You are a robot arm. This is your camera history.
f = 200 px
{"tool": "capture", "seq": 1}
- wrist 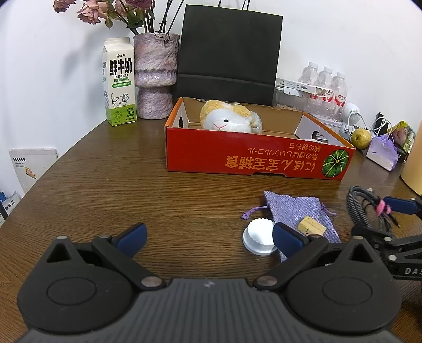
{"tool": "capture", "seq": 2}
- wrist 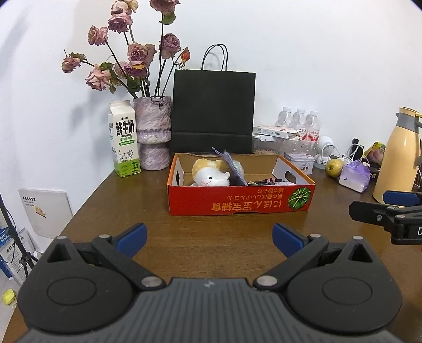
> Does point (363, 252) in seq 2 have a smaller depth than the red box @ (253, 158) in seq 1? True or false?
true
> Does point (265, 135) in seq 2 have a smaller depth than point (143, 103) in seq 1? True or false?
false
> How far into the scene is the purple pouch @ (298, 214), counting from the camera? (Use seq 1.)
8.8 inches
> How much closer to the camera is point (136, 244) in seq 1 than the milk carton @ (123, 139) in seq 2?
16.8 inches
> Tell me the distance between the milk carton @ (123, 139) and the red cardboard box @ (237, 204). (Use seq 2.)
15.0 inches
